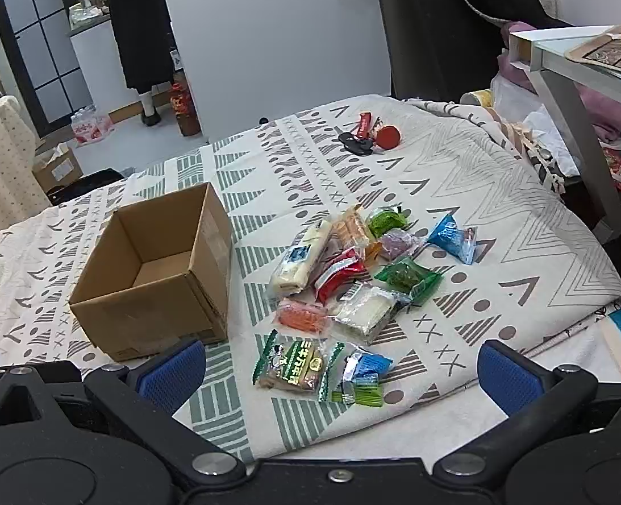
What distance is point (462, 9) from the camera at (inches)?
30.7 in.
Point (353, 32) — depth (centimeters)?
168.0 cm.
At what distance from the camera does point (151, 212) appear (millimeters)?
557 mm.
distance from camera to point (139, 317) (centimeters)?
40.6 cm.
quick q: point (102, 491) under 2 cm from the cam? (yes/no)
No.
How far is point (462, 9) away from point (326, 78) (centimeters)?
107.2 cm.
